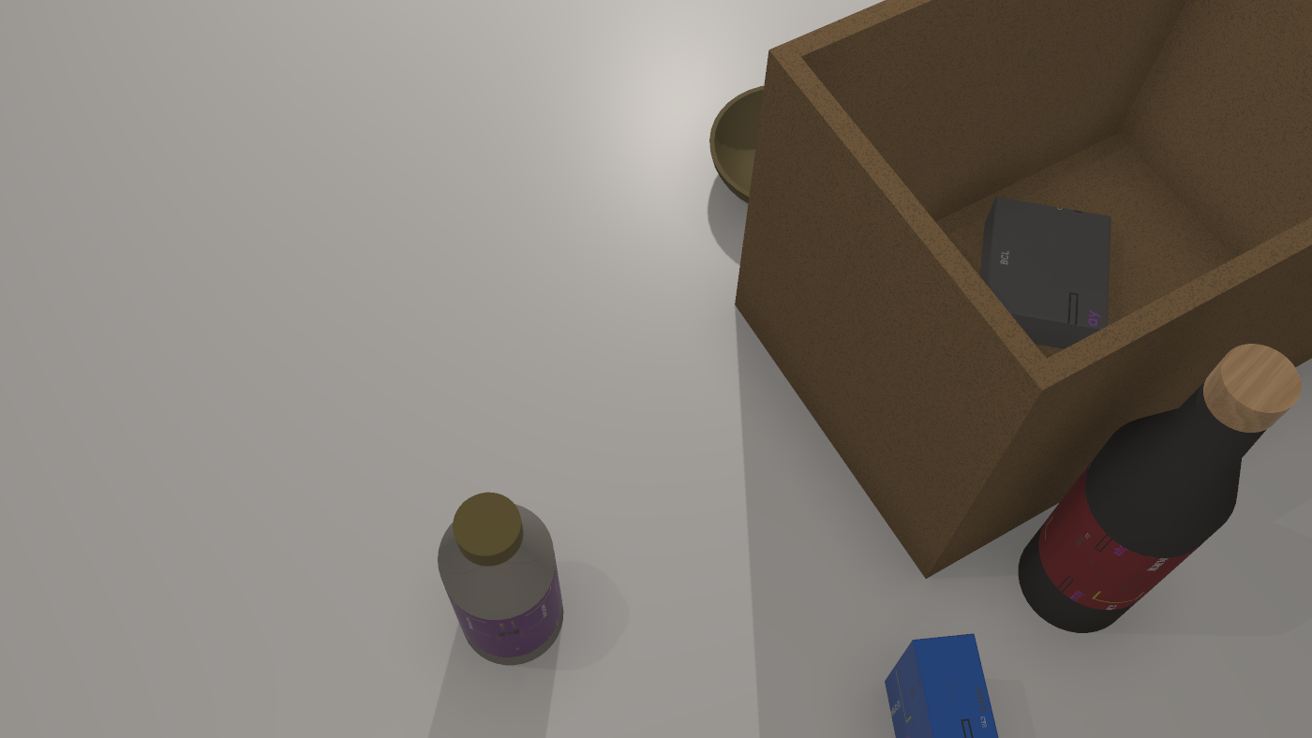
Input: How much distance separates the camera from the bottle seen at (501, 579)?
Output: About 22.0 inches.
Input: Distance from camera: which is greater, the surface at (1178, 388) or the box seen at (1049, 269)?
Output: The box seen at (1049, 269).
Input: How far is the surface at (839, 25) from where the picture was taken?
Output: About 22.5 inches.
Input: Is the camera more than 16 inches away from the surface at (851, 398)? Yes or no?
Output: Yes.
Input: In this image, which is closer: the surface at (802, 406) or the surface at (380, 1)?
Output: The surface at (802, 406).
Input: From where this photo was taken, how far away is the surface at (294, 440)?
Output: About 27.9 inches.
Input: What's the range from the camera to the surface at (50, 37)?
Output: About 33.6 inches.
